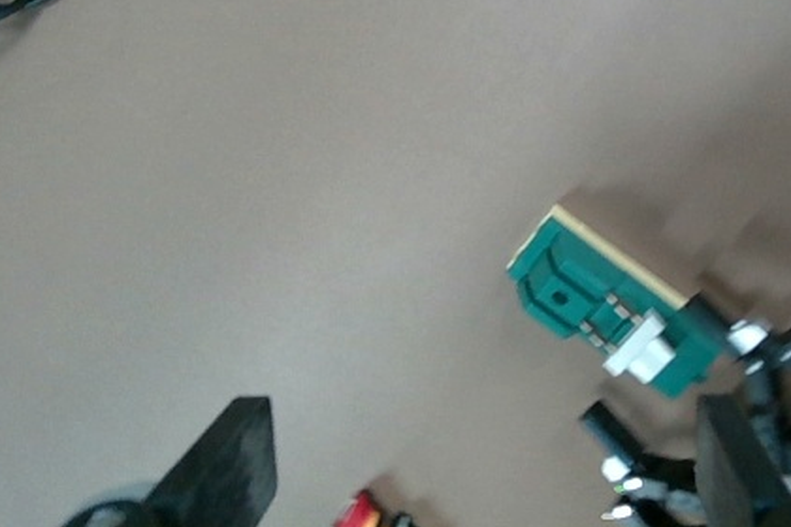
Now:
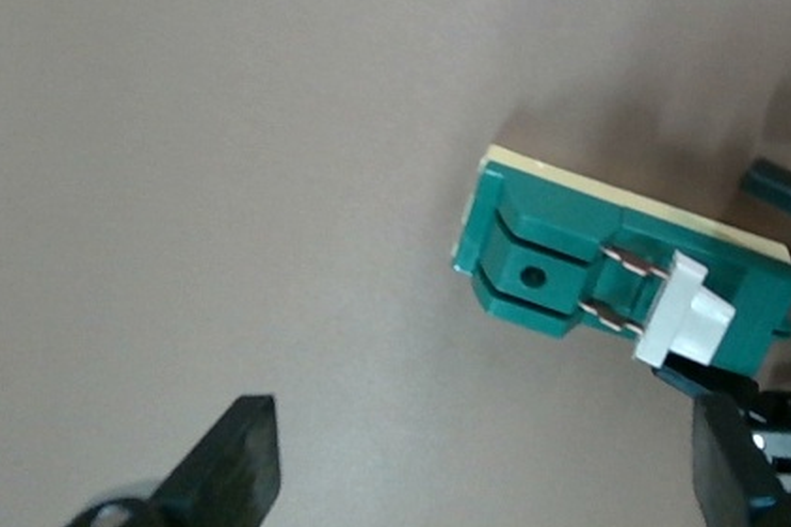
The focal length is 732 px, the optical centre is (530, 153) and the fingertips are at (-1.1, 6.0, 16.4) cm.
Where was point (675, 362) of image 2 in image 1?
[627, 376]
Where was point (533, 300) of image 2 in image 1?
[555, 311]
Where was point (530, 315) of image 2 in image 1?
[549, 320]
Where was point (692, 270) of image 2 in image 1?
[655, 324]
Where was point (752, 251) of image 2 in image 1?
[697, 323]
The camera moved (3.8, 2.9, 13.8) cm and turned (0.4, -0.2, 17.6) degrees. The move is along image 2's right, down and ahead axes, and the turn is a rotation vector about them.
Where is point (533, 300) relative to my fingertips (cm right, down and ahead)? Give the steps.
Match in image 1: (555, 311)
Lens distortion: small
Without the rotation = (555, 311) rotated by (-0.4, 0.2, -17.6) degrees = (605, 301)
Disparity in x = 605 − 533 = 72 px
Pixels from centre = 605 − 530 = 75 px
Depth = (focal length × move right − pixels from centre × move ahead) ÷ disparity = (732 × 3.8 − 75 × 13.8) ÷ 72 = (2781.6 − 1035) ÷ 72 = 1746.6 ÷ 72 = 24.3 cm
Right of the camera = (x − centre x) × depth ÷ focal length = (533 − 530) × 24.3 ÷ 732 = 0.1 cm
Down from the camera = (y − centre y) × depth ÷ focal length = (300 − 153) × 24.3 ÷ 732 = 4.9 cm
From the fingertips = (right, down, depth) − fingertips = (0.1, 4.9, 24.3) − (-1.1, 6.0, 16.4) = (1.2, -1.1, 7.9) cm
Between the fingers? no
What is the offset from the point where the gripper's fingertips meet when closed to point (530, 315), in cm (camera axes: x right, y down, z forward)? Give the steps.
Match in image 1: (549, 320)
Lens distortion: small
Without the rotation = (549, 320) rotated by (-0.4, 0.2, -17.6) degrees = (602, 311)
Disparity in x = 602 − 530 = 72 px
Pixels from centre = 602 − 530 = 72 px
Depth = (focal length × move right − pixels from centre × move ahead) ÷ disparity = (732 × 3.8 − 72 × 13.8) ÷ 72 = (2781.6 − 993.6) ÷ 72 = 1788 ÷ 72 = 24.8 cm
Right of the camera = (x − centre x) × depth ÷ focal length = (530 − 530) × 24.8 ÷ 732 = 0.0 cm
Down from the camera = (y − centre y) × depth ÷ focal length = (315 − 153) × 24.8 ÷ 732 = 5.5 cm
From the fingertips = (right, down, depth) − fingertips = (0.0, 5.5, 24.8) − (-1.1, 6.0, 16.4) = (1.1, -0.5, 8.4) cm
Between the fingers? no
